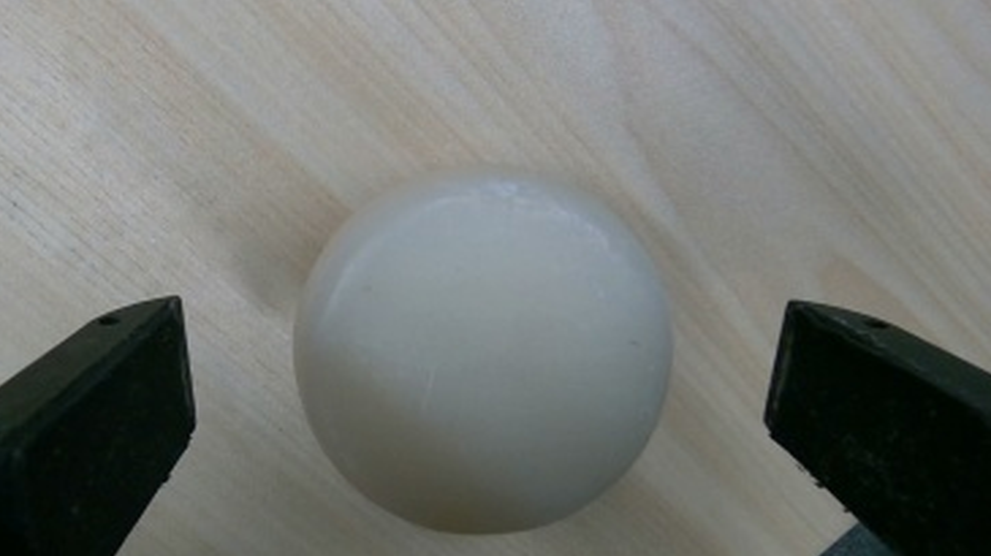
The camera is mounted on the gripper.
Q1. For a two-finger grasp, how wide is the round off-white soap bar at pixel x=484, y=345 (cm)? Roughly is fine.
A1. The round off-white soap bar at pixel x=484, y=345: about 6 centimetres.

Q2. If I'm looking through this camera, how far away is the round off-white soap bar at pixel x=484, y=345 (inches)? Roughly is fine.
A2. Around 4 inches.

